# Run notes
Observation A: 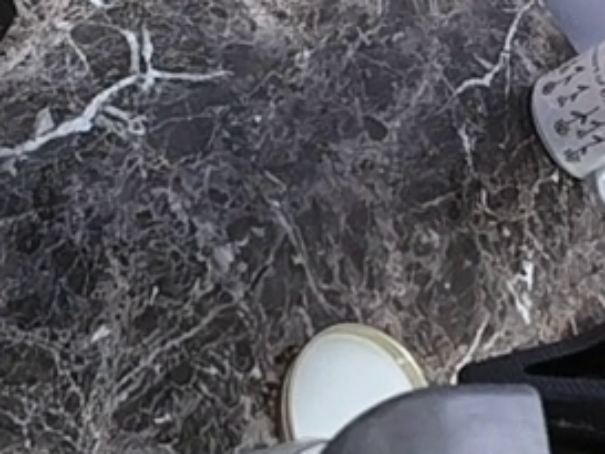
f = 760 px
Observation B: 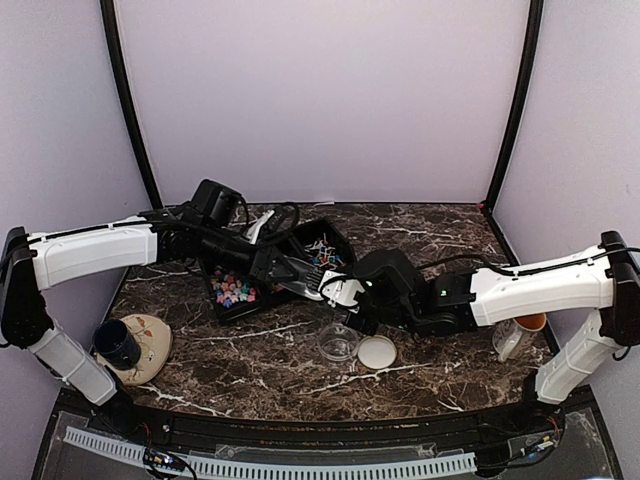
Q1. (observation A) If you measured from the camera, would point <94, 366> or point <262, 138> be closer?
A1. point <94, 366>

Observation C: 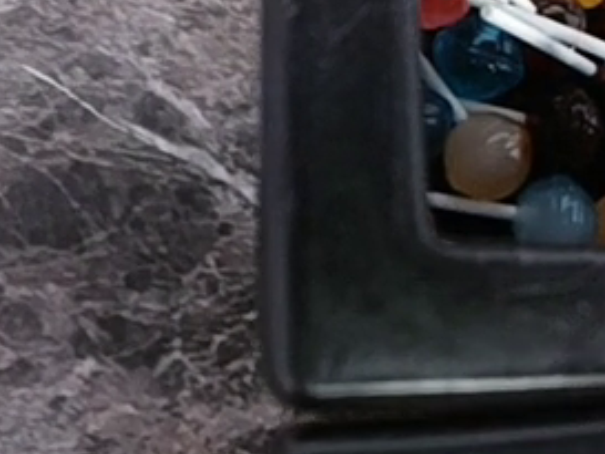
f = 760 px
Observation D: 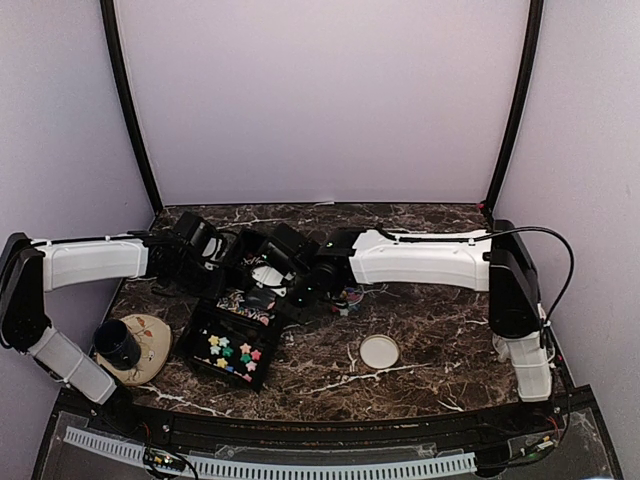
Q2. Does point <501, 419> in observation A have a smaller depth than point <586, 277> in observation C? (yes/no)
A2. no

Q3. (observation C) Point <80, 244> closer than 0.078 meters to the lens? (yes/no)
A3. no

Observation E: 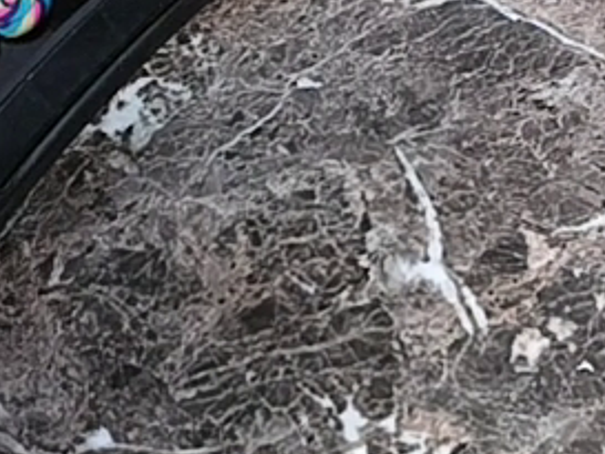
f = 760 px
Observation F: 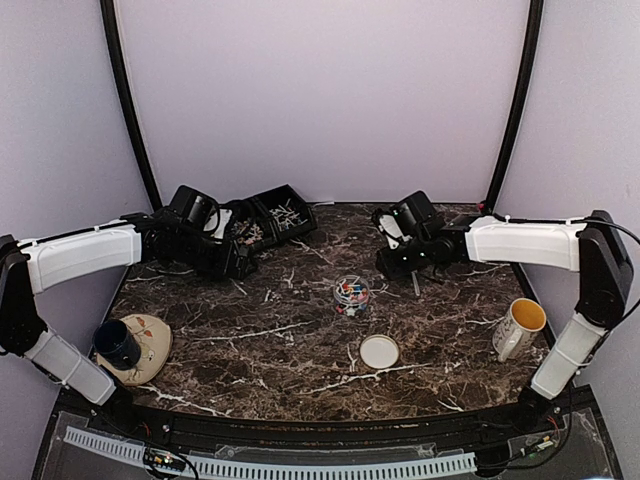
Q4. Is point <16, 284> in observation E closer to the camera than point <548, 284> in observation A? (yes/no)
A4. yes

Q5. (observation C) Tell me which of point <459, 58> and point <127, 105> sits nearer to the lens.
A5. point <459, 58>

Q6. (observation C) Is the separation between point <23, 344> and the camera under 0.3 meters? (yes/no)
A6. yes

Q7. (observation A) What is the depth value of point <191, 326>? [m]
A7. approx. 0.306 meters

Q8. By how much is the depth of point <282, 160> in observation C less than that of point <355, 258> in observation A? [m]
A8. 0.325 meters

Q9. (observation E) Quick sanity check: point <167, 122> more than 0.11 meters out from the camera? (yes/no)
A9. yes

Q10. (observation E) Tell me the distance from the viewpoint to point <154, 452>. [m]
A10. approx. 0.222 meters

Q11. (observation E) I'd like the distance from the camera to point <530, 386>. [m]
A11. approx. 0.244 meters

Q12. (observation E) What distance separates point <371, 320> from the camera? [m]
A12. approx. 0.245 meters

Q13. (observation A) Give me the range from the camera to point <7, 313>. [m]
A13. approx. 0.263 meters

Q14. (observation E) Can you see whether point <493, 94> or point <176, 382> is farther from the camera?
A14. point <493, 94>

